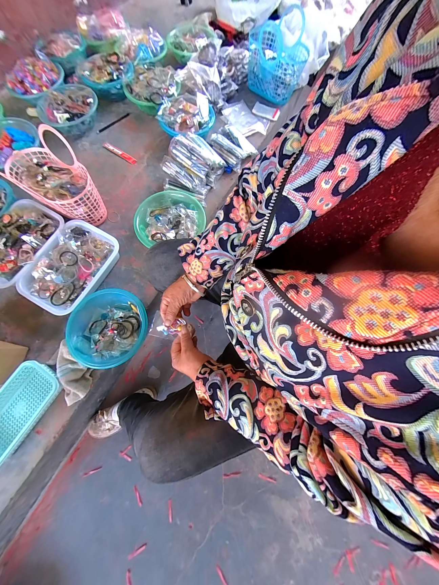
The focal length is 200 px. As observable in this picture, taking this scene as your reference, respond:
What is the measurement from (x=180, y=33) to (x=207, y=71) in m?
0.403

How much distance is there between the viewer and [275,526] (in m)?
0.640

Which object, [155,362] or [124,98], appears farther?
[124,98]

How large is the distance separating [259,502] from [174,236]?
0.932 m

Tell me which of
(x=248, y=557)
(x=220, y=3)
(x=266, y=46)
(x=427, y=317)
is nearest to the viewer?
(x=427, y=317)

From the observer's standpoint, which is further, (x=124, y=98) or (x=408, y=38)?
(x=124, y=98)

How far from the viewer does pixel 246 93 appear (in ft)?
3.152

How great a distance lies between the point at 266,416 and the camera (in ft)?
0.958

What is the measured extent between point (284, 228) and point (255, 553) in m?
0.993

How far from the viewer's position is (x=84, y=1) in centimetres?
114.1

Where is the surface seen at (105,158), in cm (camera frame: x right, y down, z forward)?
(-47.5, -55.5, 82.1)

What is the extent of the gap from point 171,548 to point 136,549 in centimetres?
10.9

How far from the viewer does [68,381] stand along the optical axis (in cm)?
55.4

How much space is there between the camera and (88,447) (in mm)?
696

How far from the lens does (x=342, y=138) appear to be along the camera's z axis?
4.83 inches

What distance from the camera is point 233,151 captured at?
0.789 metres

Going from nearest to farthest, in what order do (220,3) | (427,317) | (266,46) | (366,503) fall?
(427,317) < (366,503) < (266,46) < (220,3)

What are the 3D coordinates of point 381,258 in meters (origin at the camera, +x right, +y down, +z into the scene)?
(0.122, -0.025, 0.148)

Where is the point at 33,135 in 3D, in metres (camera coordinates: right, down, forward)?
(-0.784, -0.662, 0.833)

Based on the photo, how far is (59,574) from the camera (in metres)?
0.598

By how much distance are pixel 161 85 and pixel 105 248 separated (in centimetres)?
78.3

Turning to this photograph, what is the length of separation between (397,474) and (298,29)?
5.429 feet

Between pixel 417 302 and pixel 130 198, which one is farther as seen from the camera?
pixel 130 198
